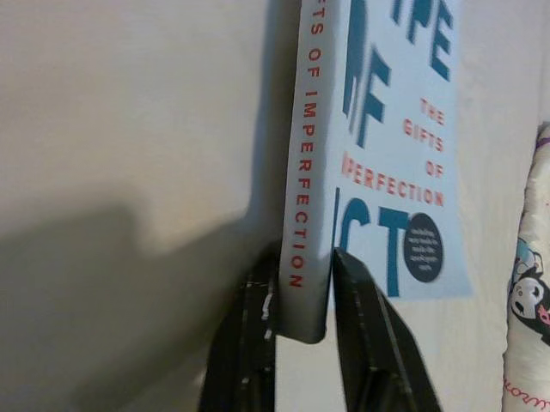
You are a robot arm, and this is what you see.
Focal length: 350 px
Give the 3D distance separating the point at (261, 67) and the book at (387, 129).
A) 6.0 cm
B) 3.4 cm
A
For the log: distance between the point at (344, 57) and the point at (331, 290)?
A) 12.6 cm
B) 7.1 cm
C) 22.3 cm
B
Which of the book at (387, 129) and the point at (88, 180) is at the greater distance from the camera?
A) the point at (88, 180)
B) the book at (387, 129)
B
camera to the point at (261, 67) distance pls
A) 22.3 cm
B) 11.2 cm
B
Guess how far the point at (214, 39) is from the lens.
A) 4.9 cm
B) 9.0 cm
B
What is the Euclidean distance between the point at (214, 39) and the point at (237, 47)?
0.7 cm
What's the distance to the point at (258, 318) from the camera position?
A) 7.5 cm
B) 4.6 cm
C) 12.2 cm
D) 20.0 cm
A
Can you tell how far the point at (331, 290) is from the camera?
A) 6.2 cm
B) 9.9 cm
B
